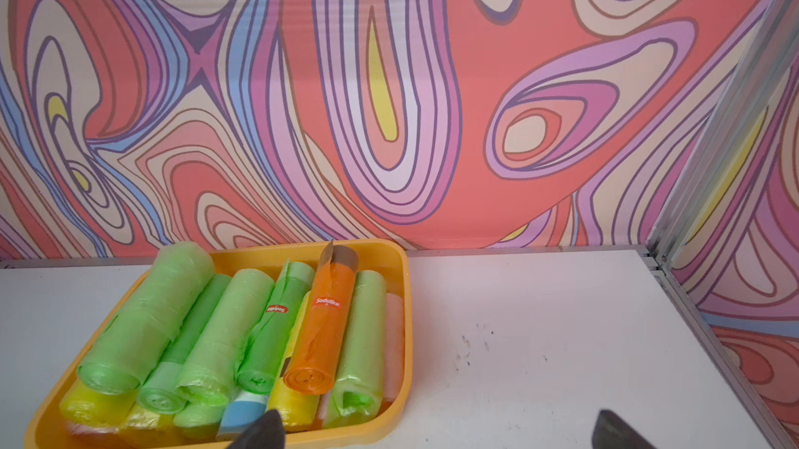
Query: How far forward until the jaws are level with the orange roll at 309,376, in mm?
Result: 146
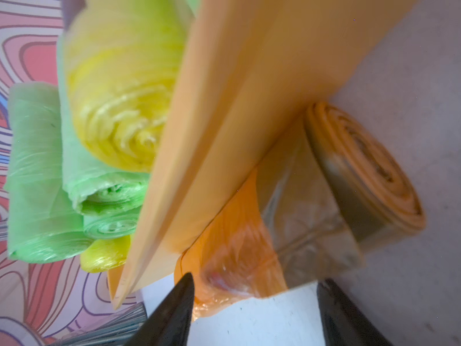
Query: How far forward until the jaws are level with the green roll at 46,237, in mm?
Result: 44
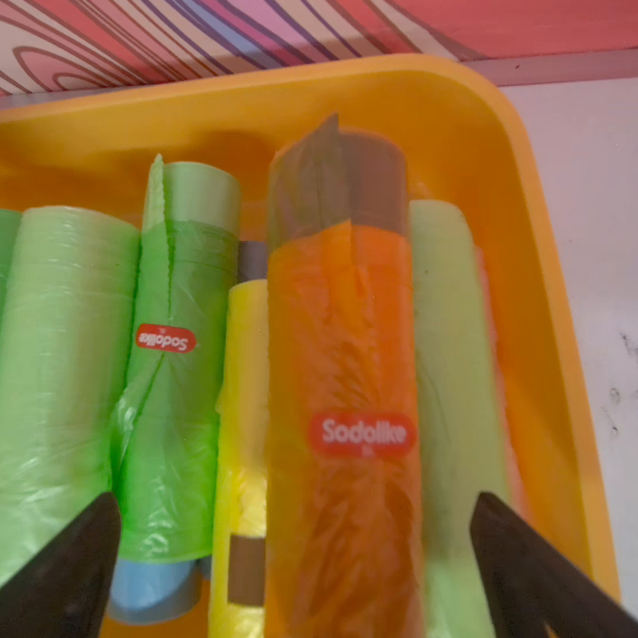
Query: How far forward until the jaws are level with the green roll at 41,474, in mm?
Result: 33
